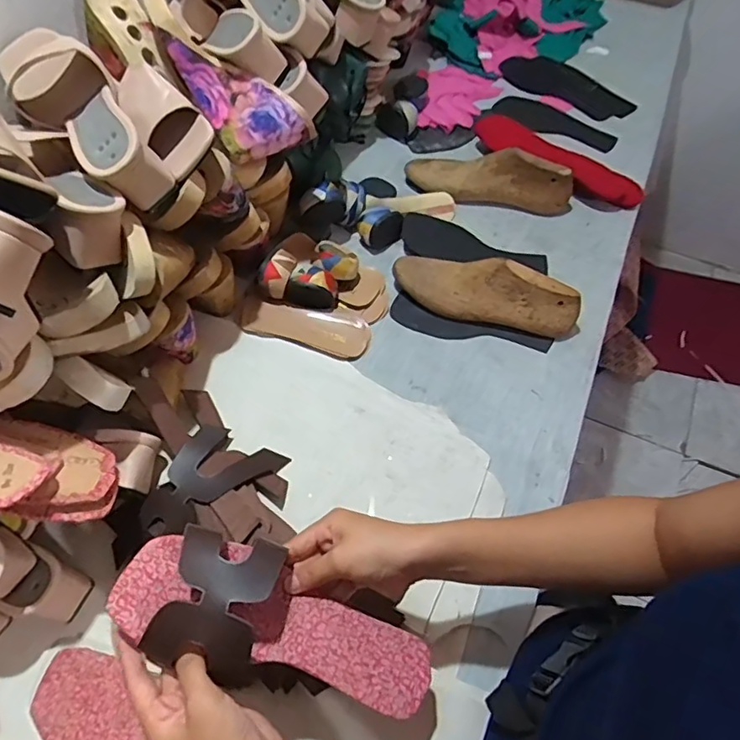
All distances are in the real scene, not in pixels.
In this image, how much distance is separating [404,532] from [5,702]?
40.8 centimetres

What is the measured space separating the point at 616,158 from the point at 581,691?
0.81m

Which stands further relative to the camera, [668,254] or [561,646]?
[668,254]

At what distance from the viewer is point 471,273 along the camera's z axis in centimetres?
67.9

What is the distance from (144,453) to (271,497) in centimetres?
13.8

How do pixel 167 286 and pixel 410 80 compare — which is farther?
pixel 410 80

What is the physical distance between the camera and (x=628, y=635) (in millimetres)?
370

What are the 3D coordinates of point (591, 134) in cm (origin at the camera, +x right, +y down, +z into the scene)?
(37.7, -40.1, 93.5)

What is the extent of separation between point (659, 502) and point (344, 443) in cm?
32.5

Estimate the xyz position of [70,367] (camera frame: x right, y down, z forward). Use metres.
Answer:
(-0.270, -0.002, 0.496)

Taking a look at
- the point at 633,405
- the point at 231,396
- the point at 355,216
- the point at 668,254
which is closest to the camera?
the point at 231,396

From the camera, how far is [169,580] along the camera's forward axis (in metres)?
0.39

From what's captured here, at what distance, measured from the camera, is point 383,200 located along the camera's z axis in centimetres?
77.5

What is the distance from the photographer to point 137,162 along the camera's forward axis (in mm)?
470

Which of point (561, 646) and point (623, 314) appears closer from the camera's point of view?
point (561, 646)

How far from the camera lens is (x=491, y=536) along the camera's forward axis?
420 mm

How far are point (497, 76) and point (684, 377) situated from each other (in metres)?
1.05

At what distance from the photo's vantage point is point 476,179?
2.630 feet

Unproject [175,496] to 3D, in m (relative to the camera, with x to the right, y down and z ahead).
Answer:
(-0.196, 0.128, 0.555)

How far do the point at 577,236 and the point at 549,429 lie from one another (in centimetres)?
34.1

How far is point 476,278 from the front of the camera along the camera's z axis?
0.68 m

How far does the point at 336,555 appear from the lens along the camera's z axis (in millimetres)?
408

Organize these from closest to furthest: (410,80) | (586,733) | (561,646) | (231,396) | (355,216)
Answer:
(586,733), (561,646), (231,396), (355,216), (410,80)
